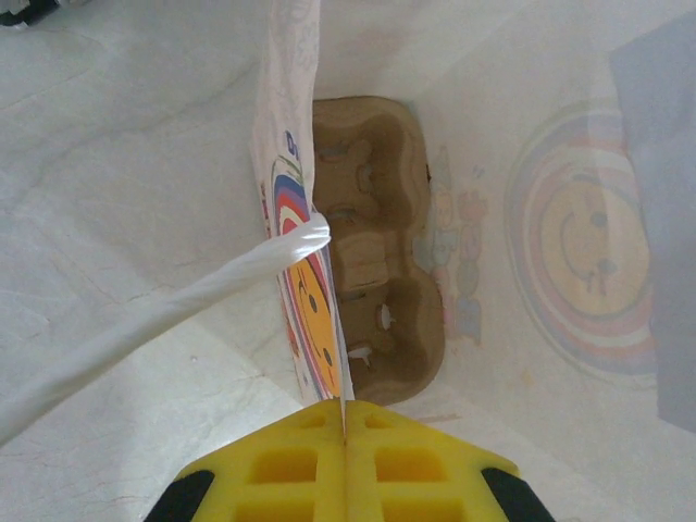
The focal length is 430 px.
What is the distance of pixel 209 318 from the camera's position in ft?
1.07

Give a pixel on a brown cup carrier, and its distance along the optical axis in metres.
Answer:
(375, 250), 0.282 metres

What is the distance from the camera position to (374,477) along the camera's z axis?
0.06 m

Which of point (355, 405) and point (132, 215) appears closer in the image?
point (355, 405)

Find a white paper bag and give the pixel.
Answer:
[299,163]

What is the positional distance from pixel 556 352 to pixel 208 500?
0.18 metres

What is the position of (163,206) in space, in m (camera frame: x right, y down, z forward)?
(-0.133, -0.042, 0.318)

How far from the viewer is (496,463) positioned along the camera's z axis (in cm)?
6.5

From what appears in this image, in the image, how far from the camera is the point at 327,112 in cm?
26.1

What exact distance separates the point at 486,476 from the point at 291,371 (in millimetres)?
288

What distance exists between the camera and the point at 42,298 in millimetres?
301

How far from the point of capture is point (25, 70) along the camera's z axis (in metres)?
0.30

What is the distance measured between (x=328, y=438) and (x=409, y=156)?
8.81 inches

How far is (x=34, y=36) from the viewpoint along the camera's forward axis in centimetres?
30.0

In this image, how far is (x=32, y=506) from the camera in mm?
300

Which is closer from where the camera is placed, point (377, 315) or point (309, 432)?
point (309, 432)

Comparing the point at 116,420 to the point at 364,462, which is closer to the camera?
the point at 364,462

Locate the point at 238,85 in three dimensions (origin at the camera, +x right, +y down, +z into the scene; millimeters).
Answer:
(-80, -137, 328)

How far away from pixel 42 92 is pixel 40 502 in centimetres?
29.2
